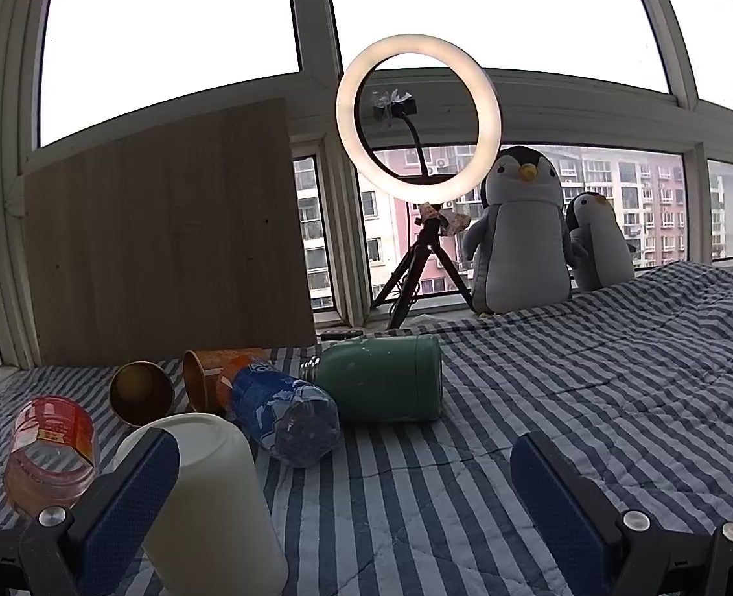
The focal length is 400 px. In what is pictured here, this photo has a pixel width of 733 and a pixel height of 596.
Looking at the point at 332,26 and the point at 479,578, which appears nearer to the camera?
the point at 479,578

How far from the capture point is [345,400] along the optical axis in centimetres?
33.2

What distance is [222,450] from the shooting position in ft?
0.514

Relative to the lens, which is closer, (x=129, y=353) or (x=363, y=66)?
(x=363, y=66)

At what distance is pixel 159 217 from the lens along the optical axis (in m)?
0.587

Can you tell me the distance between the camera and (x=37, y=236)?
570mm

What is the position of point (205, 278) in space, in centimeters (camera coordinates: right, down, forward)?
(-25.5, -3.3, 60.0)

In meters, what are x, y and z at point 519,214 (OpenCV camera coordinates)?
(0.255, -0.139, 0.624)

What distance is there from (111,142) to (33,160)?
0.243 metres

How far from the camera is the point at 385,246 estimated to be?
0.727m

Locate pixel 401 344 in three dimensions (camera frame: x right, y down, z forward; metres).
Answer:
(0.030, 0.040, 0.340)

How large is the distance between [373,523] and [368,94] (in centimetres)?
59.9

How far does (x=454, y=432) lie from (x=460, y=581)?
158mm

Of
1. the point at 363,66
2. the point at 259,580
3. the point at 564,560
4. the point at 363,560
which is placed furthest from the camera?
the point at 363,66

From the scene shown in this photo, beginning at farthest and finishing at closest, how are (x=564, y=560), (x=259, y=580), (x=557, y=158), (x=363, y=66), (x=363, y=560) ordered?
(x=557, y=158) > (x=363, y=66) > (x=363, y=560) > (x=259, y=580) > (x=564, y=560)

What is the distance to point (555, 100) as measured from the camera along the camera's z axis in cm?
64.8

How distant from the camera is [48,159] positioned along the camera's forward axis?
1.927ft

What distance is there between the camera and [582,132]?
68.2 cm

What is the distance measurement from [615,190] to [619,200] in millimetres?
26

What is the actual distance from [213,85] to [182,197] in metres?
0.238

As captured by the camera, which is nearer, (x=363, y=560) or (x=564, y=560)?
(x=564, y=560)

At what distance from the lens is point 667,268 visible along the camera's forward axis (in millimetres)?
593

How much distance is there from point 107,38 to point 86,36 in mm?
67
